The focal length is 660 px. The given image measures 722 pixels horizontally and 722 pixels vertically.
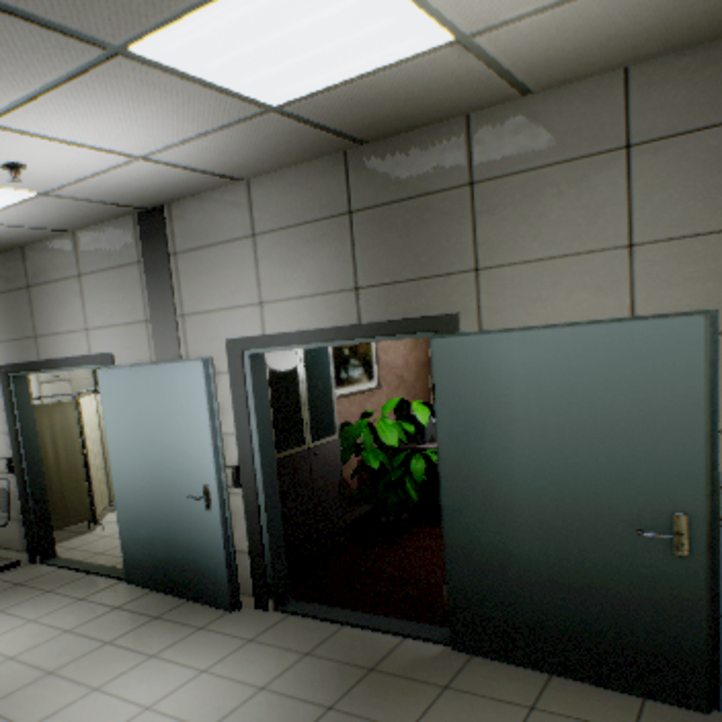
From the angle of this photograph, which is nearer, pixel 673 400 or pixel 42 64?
pixel 42 64

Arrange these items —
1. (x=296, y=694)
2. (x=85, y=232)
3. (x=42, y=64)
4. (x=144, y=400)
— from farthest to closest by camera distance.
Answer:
(x=85, y=232) → (x=144, y=400) → (x=296, y=694) → (x=42, y=64)

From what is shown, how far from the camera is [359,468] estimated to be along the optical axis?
7.14 metres

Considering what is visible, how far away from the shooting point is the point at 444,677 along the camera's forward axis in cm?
389

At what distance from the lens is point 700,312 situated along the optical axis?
3394 mm

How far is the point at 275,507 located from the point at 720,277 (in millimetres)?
3303

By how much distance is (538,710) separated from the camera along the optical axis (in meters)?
3.51

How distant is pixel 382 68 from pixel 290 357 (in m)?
2.97

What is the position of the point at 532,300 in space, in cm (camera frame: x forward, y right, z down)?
(393, 94, -31)

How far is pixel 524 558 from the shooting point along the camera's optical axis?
153 inches

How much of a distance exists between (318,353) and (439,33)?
141 inches

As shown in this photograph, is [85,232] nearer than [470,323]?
No

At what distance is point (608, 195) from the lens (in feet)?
12.2

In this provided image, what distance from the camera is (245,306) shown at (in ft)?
16.2

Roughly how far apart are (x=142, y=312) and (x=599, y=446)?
3742 millimetres

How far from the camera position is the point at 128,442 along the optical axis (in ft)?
18.2

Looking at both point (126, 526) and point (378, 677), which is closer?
point (378, 677)

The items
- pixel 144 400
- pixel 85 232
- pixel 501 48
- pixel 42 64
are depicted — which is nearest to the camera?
pixel 42 64

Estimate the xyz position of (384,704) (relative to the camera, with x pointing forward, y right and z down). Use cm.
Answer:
(361, 13, 199)

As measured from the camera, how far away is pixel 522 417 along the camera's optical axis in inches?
151

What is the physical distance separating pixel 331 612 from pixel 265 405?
1.69 metres

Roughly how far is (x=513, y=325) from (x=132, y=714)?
3233 millimetres

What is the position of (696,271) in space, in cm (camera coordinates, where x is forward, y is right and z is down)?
(354, 163, -41)
